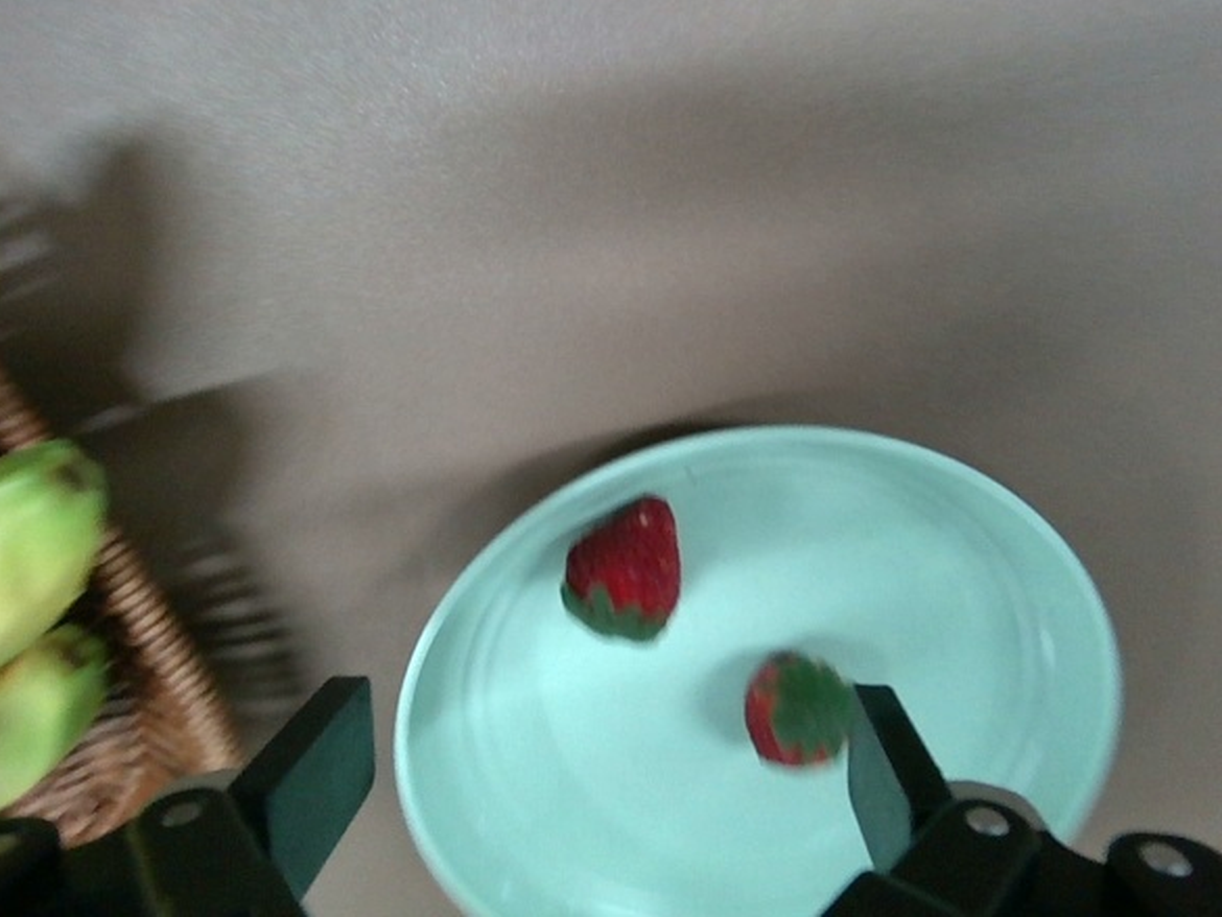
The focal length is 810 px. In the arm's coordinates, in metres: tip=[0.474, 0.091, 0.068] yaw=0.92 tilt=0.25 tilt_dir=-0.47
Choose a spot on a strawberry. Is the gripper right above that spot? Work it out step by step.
Strawberry: at (623, 571)
Where the gripper would land: (615, 625)
Gap right in the image: about 0.003 m
Gap up in the image: about 0.014 m
Image right, in the arm's axes = (cos(yaw), sin(yaw)) = (cos(0.92), sin(0.92)) = (0.606, 0.796)
Image up, in the arm's axes = (-sin(yaw), cos(yaw)) = (-0.796, 0.606)
Move = gap right * image right + gap up * image up = 0.003 * (0.606, 0.796) + 0.014 * (-0.796, 0.606) = (-0.009, 0.011) m
Target = tip + move = (0.474, 0.091) + (-0.009, 0.011) = (0.465, 0.102) m
Length of the move = sqrt((-0.009)^2 + 0.011^2) = 0.014 m
Lined up (within 0.02 m)? 0.014 < 0.02, so yes
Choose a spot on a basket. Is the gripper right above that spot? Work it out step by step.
Basket: at (163, 727)
Where the gripper would land: (615, 625)
Gap right in the image: about -0.123 m
Gap up in the image: about -0.033 m
Image right, in the arm's axes = (cos(yaw), sin(yaw)) = (cos(0.92), sin(0.92)) = (0.606, 0.796)
Image up, in the arm's axes = (-sin(yaw), cos(yaw)) = (-0.796, 0.606)
Move = gap right * image right + gap up * image up = -0.123 * (0.606, 0.796) + (-0.033) * (-0.796, 0.606) = (-0.048, -0.118) m
Target = tip + move = (0.474, 0.091) + (-0.048, -0.118) = (0.426, -0.027) m
Length of the move = sqrt((-0.048)^2 + (-0.118)^2) = 0.127 m
Lined up (within 0.02 m)? 0.127 >= 0.02, so no
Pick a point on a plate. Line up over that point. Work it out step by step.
Plate: at (581, 771)
Where the gripper would land: (615, 625)
Gap right in the image: about -0.013 m
Gap up in the image: about -0.072 m
Image right, in the arm's axes = (cos(yaw), sin(yaw)) = (cos(0.92), sin(0.92)) = (0.606, 0.796)
Image up, in the arm's axes = (-sin(yaw), cos(yaw)) = (-0.796, 0.606)
Move = gap right * image right + gap up * image up = -0.013 * (0.606, 0.796) + (-0.072) * (-0.796, 0.606) = (0.049, -0.054) m
Target = tip + move = (0.474, 0.091) + (0.049, -0.054) = (0.523, 0.037) m
Length of the move = sqrt(0.049^2 + (-0.054)^2) = 0.073 m
Lined up before moving (within 0.02 m)? 0.073 >= 0.02, so no
